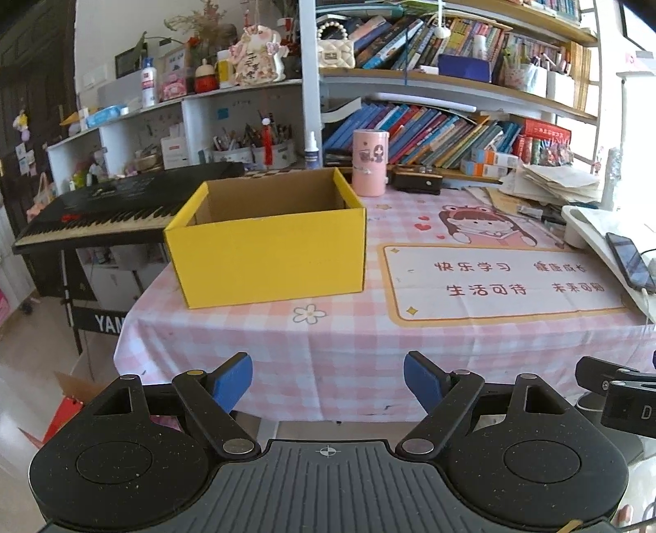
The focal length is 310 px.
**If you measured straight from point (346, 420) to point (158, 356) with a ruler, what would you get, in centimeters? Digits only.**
30.8

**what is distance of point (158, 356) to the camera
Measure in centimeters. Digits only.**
40.5

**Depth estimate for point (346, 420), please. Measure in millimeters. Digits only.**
447

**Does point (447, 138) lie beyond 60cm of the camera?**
Yes.

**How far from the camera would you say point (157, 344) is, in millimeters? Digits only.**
389

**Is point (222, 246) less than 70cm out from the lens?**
Yes.

